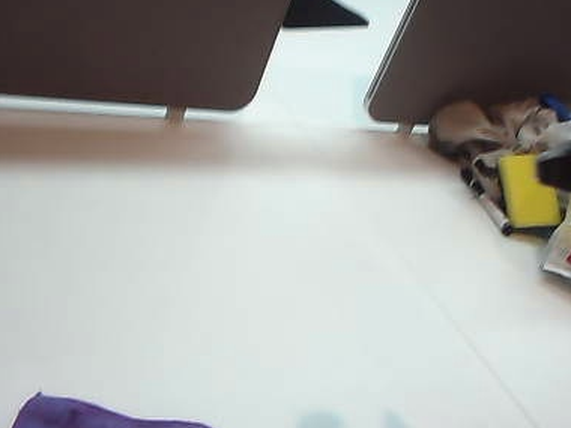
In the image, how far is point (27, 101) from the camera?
80.3 centimetres

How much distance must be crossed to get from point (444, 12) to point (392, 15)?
2.158 ft

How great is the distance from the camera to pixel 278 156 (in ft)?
2.95

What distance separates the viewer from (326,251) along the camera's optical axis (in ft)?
2.53

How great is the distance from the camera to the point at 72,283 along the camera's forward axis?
605mm

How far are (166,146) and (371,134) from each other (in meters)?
0.36

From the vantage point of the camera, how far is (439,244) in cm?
86.7

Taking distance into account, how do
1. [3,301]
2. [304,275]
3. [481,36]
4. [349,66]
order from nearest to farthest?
1. [3,301]
2. [304,275]
3. [481,36]
4. [349,66]

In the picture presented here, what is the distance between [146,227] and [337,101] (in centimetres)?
50.6

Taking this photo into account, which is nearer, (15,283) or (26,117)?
(15,283)

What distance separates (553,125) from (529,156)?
0.07 metres

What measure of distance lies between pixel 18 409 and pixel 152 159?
36.2 centimetres

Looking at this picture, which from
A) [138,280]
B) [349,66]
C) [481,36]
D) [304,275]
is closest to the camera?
[138,280]

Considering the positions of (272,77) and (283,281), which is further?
(272,77)

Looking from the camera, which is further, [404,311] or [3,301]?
[404,311]

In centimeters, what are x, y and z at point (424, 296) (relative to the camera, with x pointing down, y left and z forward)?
(9.3, -15.7, 76.7)

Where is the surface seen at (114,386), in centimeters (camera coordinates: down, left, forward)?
(13.4, 13.3, 53.7)

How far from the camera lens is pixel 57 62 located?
2.437ft

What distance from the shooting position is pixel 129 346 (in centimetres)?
57.3

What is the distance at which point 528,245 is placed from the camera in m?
0.95

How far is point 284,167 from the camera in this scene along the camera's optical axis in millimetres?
885

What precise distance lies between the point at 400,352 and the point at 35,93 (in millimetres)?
482

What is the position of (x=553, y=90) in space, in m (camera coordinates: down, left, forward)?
(-0.204, -0.443, 1.120)
